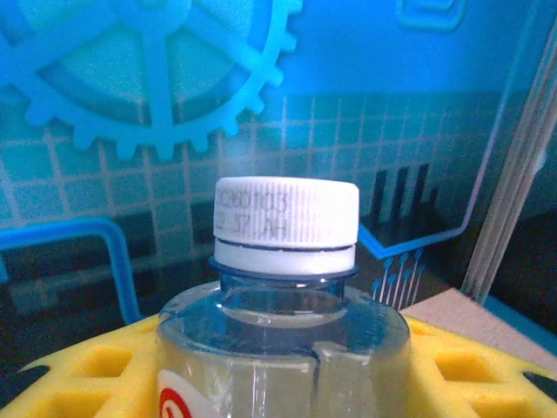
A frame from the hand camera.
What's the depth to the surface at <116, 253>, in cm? 34.7 cm
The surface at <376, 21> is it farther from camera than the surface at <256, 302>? yes
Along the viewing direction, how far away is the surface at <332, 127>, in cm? 41.1 cm
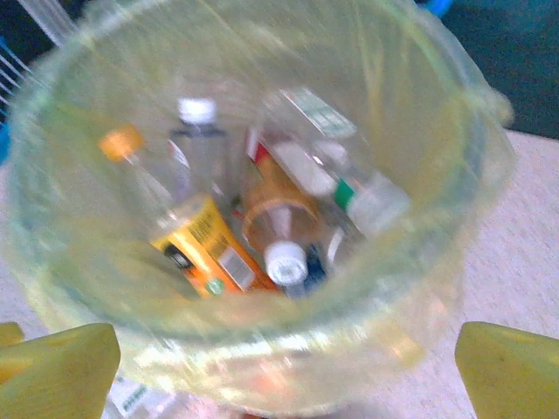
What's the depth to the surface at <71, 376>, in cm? 7.4 cm
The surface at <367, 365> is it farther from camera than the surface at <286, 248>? no
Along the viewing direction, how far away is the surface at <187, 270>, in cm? 27.3 cm
